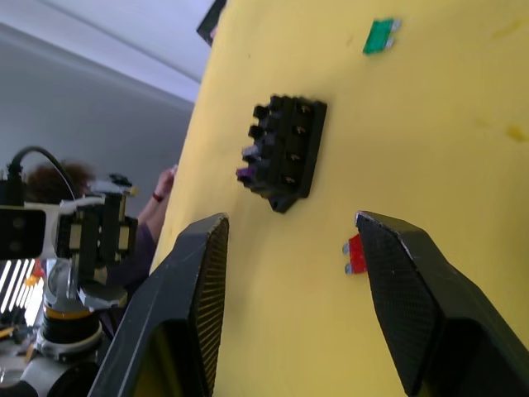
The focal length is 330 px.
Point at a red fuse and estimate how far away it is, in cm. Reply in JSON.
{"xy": [355, 252], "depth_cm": 14.3}
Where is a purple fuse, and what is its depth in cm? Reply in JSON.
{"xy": [245, 174], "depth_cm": 21.1}
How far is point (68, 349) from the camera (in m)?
0.364
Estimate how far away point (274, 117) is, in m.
0.210
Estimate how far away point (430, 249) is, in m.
0.070
